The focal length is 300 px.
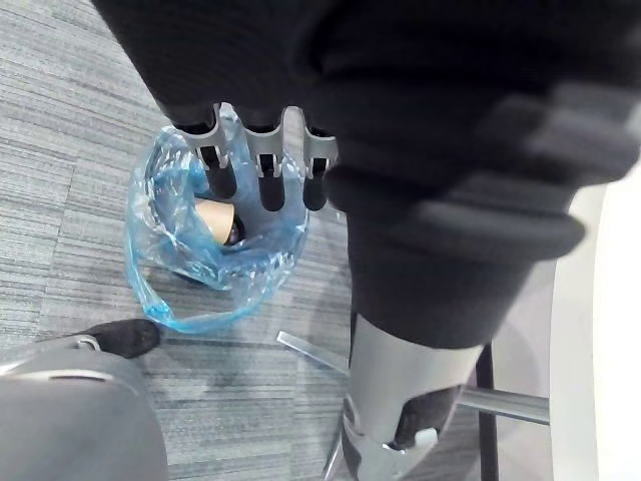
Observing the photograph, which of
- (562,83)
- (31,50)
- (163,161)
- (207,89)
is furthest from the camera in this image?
(31,50)

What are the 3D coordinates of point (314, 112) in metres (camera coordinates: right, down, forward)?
(-0.003, -0.031, 0.069)

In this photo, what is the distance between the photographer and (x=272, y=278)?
0.407 metres

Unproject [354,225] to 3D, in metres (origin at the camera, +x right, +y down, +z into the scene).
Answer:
(0.005, -0.005, 0.064)

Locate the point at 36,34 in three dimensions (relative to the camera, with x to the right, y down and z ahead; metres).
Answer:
(-0.512, -0.378, 0.515)

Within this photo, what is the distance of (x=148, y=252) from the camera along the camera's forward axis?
14.03 inches

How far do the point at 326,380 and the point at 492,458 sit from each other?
0.601 m

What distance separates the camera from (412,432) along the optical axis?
0.267 feet

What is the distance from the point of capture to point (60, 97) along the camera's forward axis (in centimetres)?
51.8

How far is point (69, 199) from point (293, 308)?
1.445 ft

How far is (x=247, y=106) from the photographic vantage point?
79mm

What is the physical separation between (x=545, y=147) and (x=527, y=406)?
0.456 meters

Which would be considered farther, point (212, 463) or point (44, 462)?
point (212, 463)

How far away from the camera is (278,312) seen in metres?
0.644

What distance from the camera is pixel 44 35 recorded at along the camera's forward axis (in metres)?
0.521

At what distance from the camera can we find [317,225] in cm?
72.7

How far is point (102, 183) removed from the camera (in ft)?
1.725

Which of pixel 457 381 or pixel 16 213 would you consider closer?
pixel 457 381

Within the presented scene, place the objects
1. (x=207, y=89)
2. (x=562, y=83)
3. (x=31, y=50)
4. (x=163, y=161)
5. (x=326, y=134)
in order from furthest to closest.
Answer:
(x=31, y=50), (x=163, y=161), (x=326, y=134), (x=207, y=89), (x=562, y=83)

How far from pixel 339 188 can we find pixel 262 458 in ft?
2.224

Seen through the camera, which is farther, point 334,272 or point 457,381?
point 334,272

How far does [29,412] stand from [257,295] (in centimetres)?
24.3

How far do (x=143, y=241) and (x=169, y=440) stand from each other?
1.242 ft
